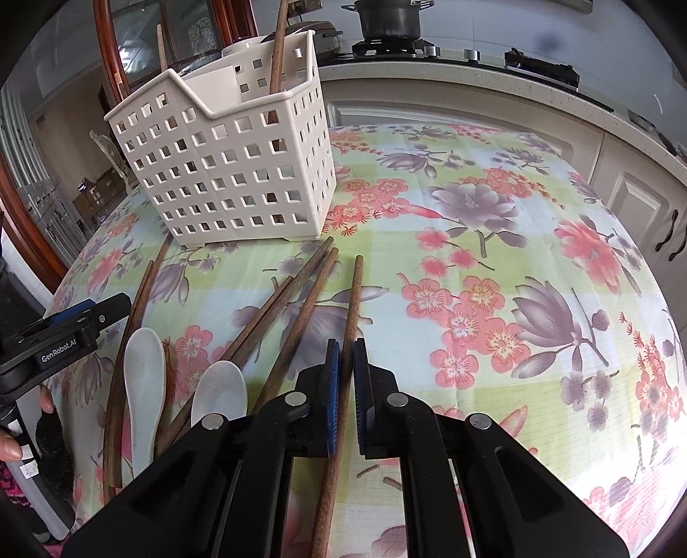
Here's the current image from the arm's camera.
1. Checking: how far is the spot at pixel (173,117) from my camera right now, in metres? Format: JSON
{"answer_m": 0.116}
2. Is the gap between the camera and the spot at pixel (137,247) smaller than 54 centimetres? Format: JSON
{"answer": true}
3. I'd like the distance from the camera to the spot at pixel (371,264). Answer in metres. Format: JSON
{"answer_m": 0.173}
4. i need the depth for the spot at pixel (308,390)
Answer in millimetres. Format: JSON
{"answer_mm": 86}
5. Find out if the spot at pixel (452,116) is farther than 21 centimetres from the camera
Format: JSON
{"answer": true}
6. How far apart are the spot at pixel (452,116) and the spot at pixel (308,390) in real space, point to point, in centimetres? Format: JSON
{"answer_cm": 61.3}
